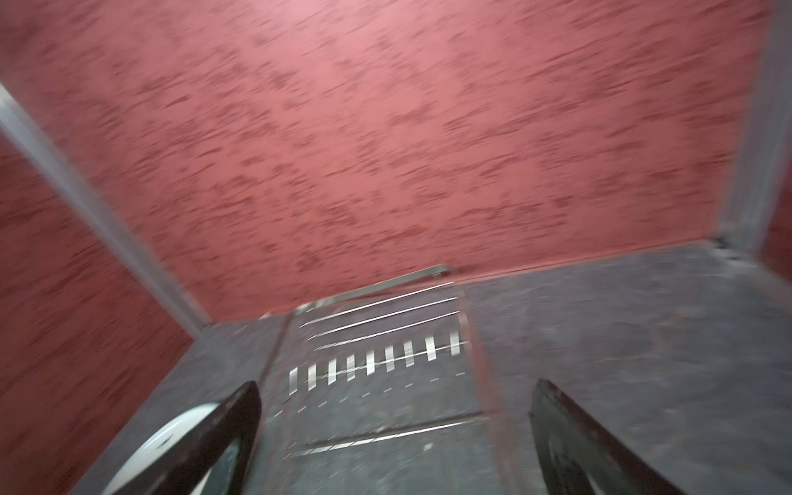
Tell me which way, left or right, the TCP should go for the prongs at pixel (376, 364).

left

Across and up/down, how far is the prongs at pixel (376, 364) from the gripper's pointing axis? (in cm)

2.1 left; 31.4 down

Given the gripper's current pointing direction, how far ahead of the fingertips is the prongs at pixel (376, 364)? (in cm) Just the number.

28.3

